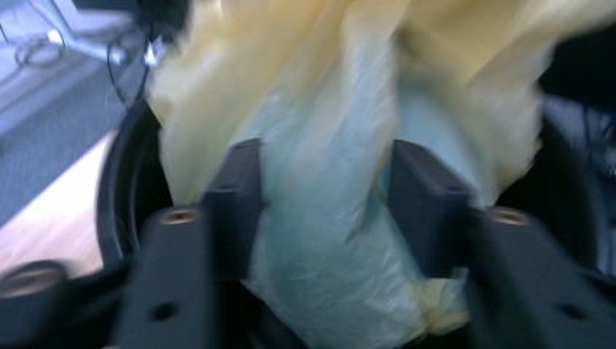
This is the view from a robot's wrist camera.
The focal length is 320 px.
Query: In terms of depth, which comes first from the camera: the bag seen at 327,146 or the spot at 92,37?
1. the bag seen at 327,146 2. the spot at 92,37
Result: 1.
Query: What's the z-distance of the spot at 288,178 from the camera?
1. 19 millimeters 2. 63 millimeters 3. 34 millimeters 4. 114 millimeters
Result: 4.
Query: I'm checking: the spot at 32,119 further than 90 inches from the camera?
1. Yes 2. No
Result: 2.
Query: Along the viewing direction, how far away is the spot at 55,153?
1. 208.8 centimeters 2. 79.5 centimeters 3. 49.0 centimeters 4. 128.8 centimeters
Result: 4.
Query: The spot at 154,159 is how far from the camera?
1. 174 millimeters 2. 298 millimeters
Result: 1.
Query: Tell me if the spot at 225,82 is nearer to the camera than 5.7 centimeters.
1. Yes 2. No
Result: 2.
